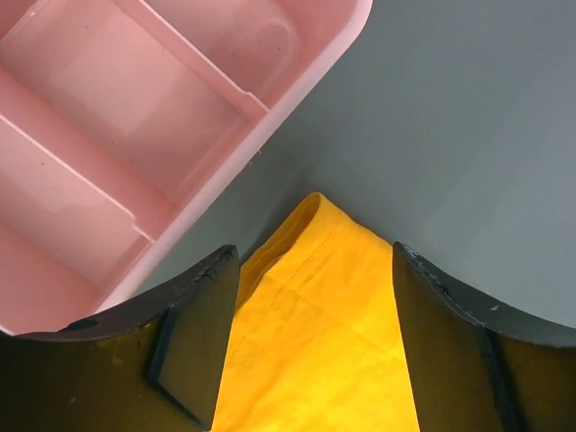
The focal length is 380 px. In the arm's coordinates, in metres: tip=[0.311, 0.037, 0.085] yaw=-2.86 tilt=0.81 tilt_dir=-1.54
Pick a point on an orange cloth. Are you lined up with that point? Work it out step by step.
Orange cloth: at (316, 370)
Where the gripper would land, going straight down: (287, 231)
Gap right in the image ≈ 0.014 m
Gap up in the image ≈ -0.080 m
Image right, in the arm's axes = (cos(yaw), sin(yaw)) = (cos(-2.86), sin(-2.86)) = (-0.961, -0.278)
Image up, in the arm's axes = (-sin(yaw), cos(yaw)) = (0.278, -0.961)
Move = gap right * image right + gap up * image up = 0.014 * (-0.961, -0.278) + (-0.080) * (0.278, -0.961) = (-0.036, 0.073) m
Target = tip + move = (0.311, 0.037) + (-0.036, 0.073) = (0.275, 0.110) m
Length of the move = sqrt((-0.036)^2 + 0.073^2) = 0.081 m
Lined up (within 0.02 m)? 0.081 >= 0.02, so no
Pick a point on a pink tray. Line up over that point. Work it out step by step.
Pink tray: at (141, 81)
Where the gripper would land, going straight down: (287, 231)
Gap right in the image ≈ -0.072 m
Gap up in the image ≈ 0.077 m
Image right, in the arm's axes = (cos(yaw), sin(yaw)) = (cos(-2.86), sin(-2.86)) = (-0.961, -0.278)
Image up, in the arm's axes = (-sin(yaw), cos(yaw)) = (0.278, -0.961)
Move = gap right * image right + gap up * image up = -0.072 * (-0.961, -0.278) + 0.077 * (0.278, -0.961) = (0.091, -0.054) m
Target = tip + move = (0.311, 0.037) + (0.091, -0.054) = (0.402, -0.017) m
Length of the move = sqrt(0.091^2 + (-0.054)^2) = 0.106 m
Lined up before moving (within 0.02 m)? 0.106 >= 0.02, so no
